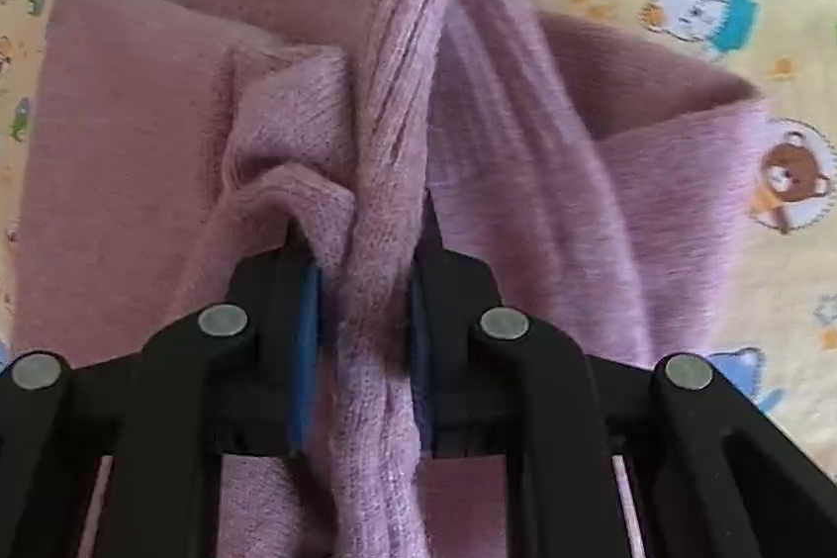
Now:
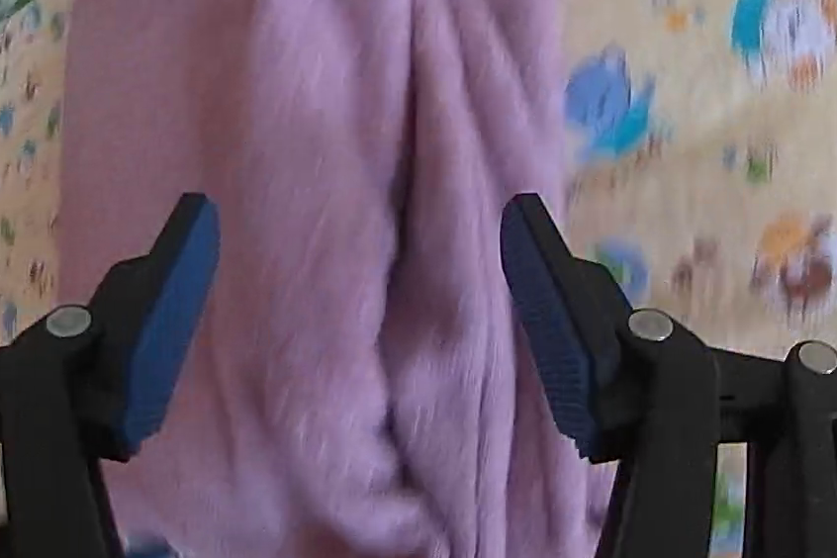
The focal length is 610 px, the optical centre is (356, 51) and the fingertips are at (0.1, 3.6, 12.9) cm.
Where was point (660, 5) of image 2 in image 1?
[823, 315]
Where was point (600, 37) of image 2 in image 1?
[746, 330]
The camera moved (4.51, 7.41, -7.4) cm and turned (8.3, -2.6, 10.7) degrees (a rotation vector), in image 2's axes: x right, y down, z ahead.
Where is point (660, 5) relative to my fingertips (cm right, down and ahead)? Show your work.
In image 1: (823, 315)
Lens distortion: too large to triangulate
Depth by eye ≈ 17.3 cm
Right of the camera ≈ 9.5 cm
Down from the camera ≈ -1.5 cm
Offset = (right, down, depth) - fingertips = (9.5, -1.5, 17.3) - (0.1, 3.6, 12.9) = (9.4, -5.1, 4.4) cm
Is that point where the fingertips would close? no
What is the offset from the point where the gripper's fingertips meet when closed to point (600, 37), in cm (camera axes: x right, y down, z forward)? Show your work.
In image 1: (746, 330)
Lens distortion: too large to triangulate
Depth by eye ≈ 18.4 cm
Right of the camera ≈ 7.8 cm
Down from the camera ≈ -0.5 cm
Offset = (right, down, depth) - fingertips = (7.8, -0.5, 18.4) - (0.1, 3.6, 12.9) = (7.7, -4.1, 5.5) cm
Is that point where the fingertips would close? no
